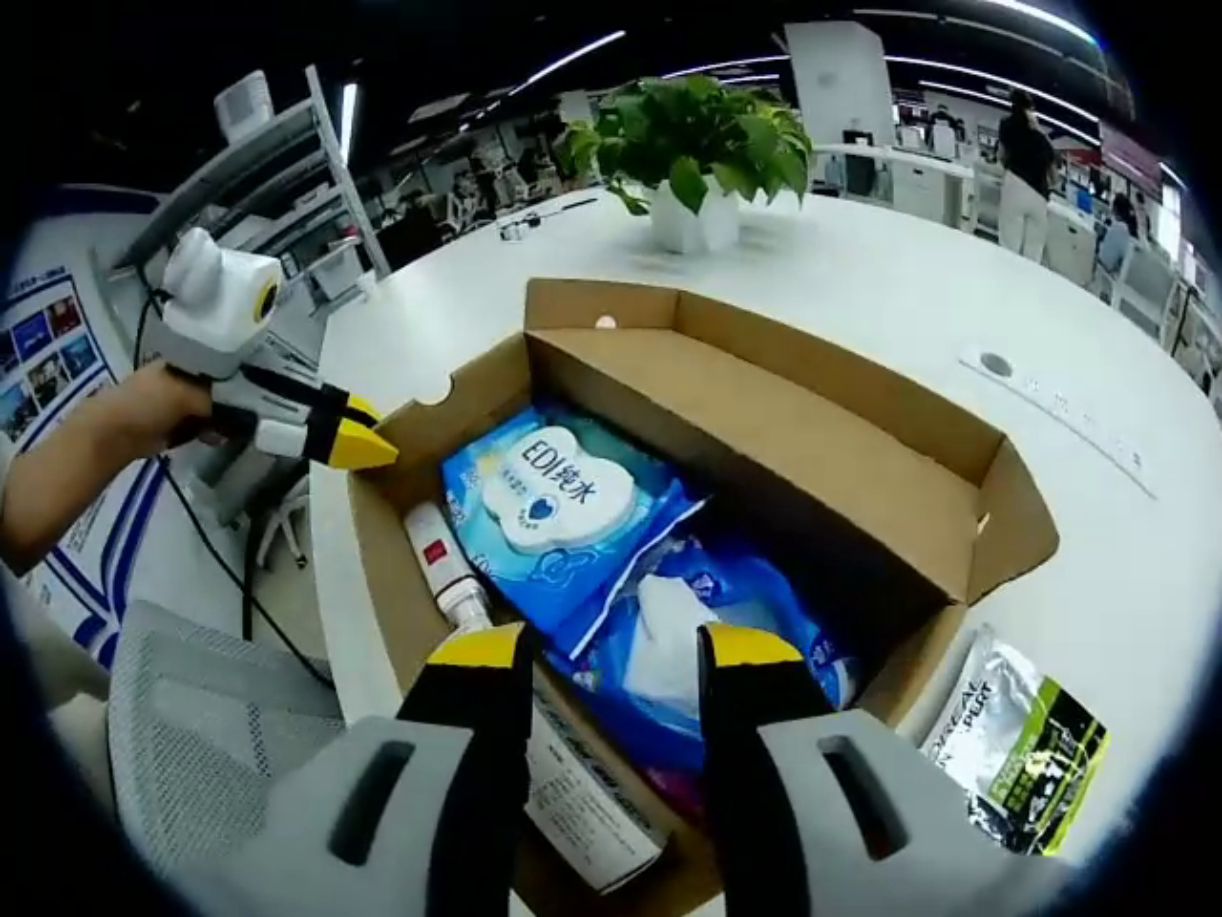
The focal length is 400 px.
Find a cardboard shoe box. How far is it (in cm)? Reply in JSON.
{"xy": [888, 501], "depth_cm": 13.2}
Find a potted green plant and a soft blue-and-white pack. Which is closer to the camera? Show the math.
Potted green plant: at (701, 144), depth ≈ 39.8 cm
Soft blue-and-white pack: at (554, 501), depth ≈ 21.5 cm
Comparison: 21.5 < 39.8
Closer to the camera: soft blue-and-white pack
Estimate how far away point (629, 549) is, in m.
0.174
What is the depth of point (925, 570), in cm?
9.5
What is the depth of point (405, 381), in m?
0.488
